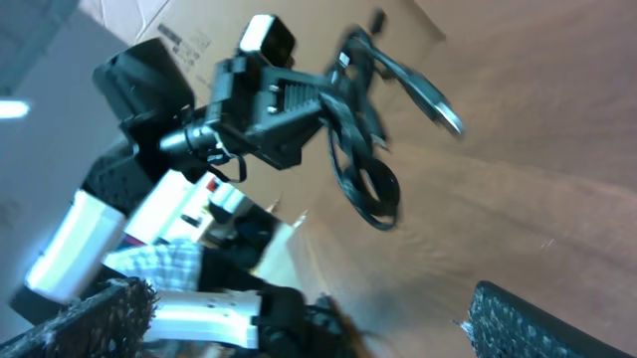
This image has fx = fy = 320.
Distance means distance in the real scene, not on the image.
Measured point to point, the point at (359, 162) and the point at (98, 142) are 3.719 metres apart.
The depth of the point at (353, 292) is 0.593 metres.
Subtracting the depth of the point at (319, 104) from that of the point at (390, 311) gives 0.248 metres.
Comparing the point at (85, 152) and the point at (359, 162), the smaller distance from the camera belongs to the point at (359, 162).
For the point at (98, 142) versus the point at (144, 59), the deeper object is the point at (98, 142).
